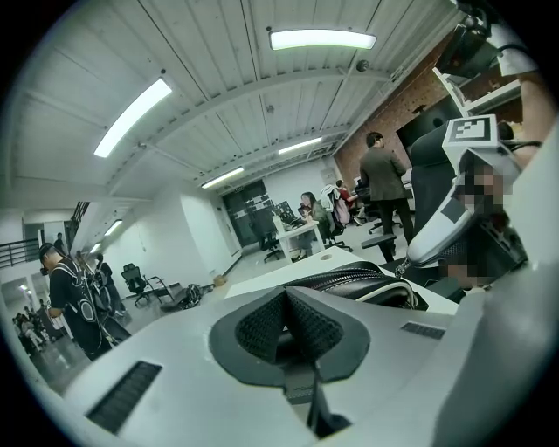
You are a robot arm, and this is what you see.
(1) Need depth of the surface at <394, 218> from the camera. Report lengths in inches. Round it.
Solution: The surface at <394, 218> sits about 104 in away.
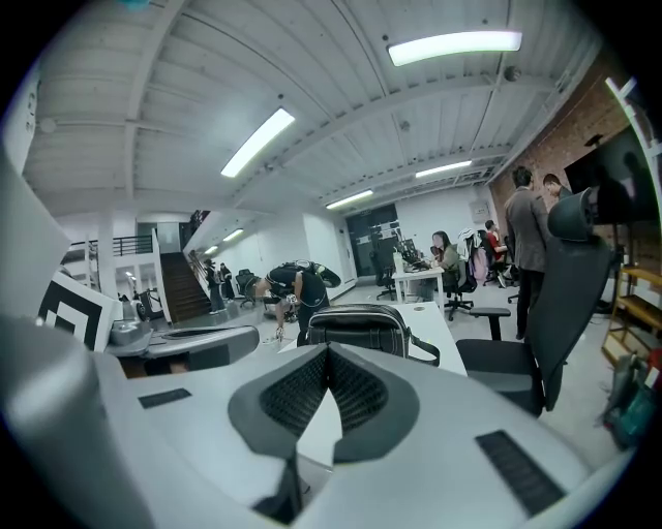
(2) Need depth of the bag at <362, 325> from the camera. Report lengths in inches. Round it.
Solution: The bag at <362, 325> sits about 13 in away.
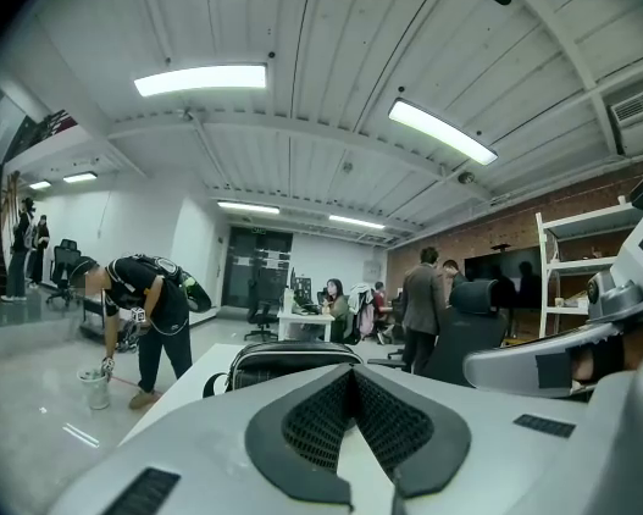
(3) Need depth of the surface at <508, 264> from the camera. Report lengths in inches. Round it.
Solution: The surface at <508, 264> sits about 64 in away.
